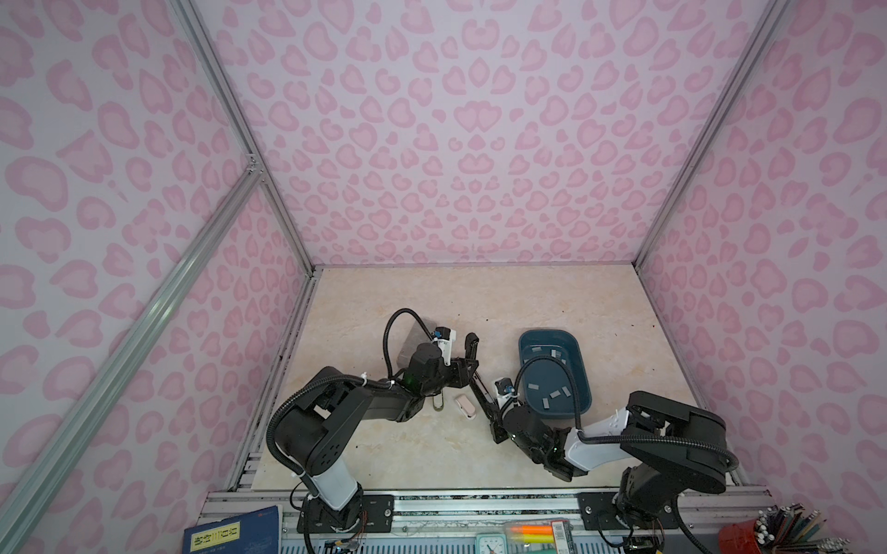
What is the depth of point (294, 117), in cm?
88.7
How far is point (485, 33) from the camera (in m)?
0.766
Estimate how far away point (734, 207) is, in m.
0.854
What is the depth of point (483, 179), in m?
1.023
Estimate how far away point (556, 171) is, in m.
1.006
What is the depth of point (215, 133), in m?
0.810
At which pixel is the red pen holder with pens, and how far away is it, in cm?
(791, 524), 62.3 cm
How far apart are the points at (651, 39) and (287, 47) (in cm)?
81.2
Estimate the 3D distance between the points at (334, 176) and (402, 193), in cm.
19.9
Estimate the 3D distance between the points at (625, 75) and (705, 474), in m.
0.851
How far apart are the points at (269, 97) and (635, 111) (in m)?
0.915
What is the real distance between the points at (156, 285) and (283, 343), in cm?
46.5
